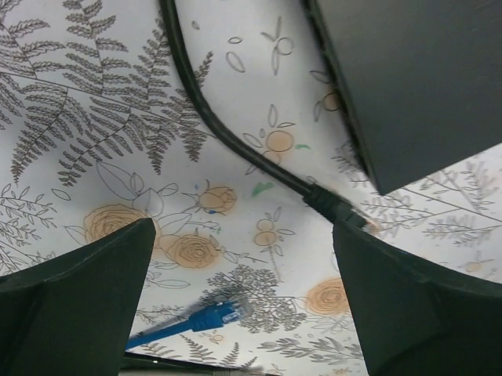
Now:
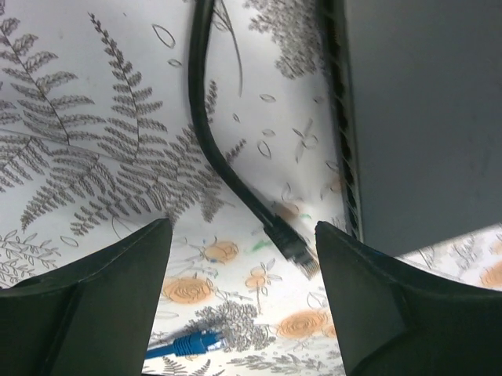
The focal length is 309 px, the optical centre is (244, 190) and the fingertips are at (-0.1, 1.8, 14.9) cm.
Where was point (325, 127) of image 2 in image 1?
[299, 25]
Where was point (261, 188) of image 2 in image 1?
[244, 114]
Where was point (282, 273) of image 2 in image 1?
[294, 227]
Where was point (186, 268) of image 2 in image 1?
[184, 222]
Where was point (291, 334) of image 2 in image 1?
[323, 309]
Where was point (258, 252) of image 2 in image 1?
[259, 199]
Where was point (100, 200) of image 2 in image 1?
[79, 142]
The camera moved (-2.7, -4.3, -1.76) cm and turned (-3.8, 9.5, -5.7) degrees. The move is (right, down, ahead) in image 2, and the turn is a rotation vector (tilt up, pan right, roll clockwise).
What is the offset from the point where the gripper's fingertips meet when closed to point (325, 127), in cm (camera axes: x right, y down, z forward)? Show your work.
Match in image 1: (299, 25)
Lens distortion: small
With the camera's turn undone = (299, 25) rotated by (3.8, -9.5, 5.7) degrees = (266, 5)
Disparity in y = 5 - 127 = -122 px
Pixels from centre = 5 - 190 = -185 px
Depth = (focal length · move down - pixels from centre · move ahead) / disparity = (309 · (-4.3) - (-185) · (-1.76)) / (-122) = (-1328.7 - 325.6) / (-122) = -1654.3 / (-122) = 13.6 cm
Right of the camera = (x - centre x) · depth / focal length = (325 - 244) · 13.6 / 309 = 3.6 cm
Down from the camera = (y - centre y) · depth / focal length = (127 - 190) · 13.6 / 309 = -2.8 cm
From the fingertips = (right, down, depth) - fingertips = (3.6, -2.8, 13.6) - (-0.1, 1.8, 14.9) = (3.7, -4.6, -1.3) cm
Is that point where the fingertips would close? no
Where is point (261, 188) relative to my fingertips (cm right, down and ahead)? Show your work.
Match in image 1: (244, 114)
Lens distortion: small
With the camera's turn undone = (244, 114) rotated by (3.8, -9.5, 5.7) degrees = (201, 89)
Disparity in y = 89 - 188 = -99 px
Pixels from centre = 89 - 190 = -101 px
Depth = (focal length · move down - pixels from centre · move ahead) / disparity = (309 · (-4.3) - (-101) · (-1.76)) / (-99) = (-1328.7 - 177.76) / (-99) = -1506.46 / (-99) = 15.2 cm
Right of the camera = (x - centre x) · depth / focal length = (261 - 244) · 15.2 / 309 = 0.8 cm
Down from the camera = (y - centre y) · depth / focal length = (188 - 190) · 15.2 / 309 = -0.1 cm
From the fingertips = (right, down, depth) - fingertips = (0.8, -0.1, 15.2) - (-0.1, 1.8, 14.9) = (0.9, -1.9, 0.3) cm
Is that point where the fingertips would close? no
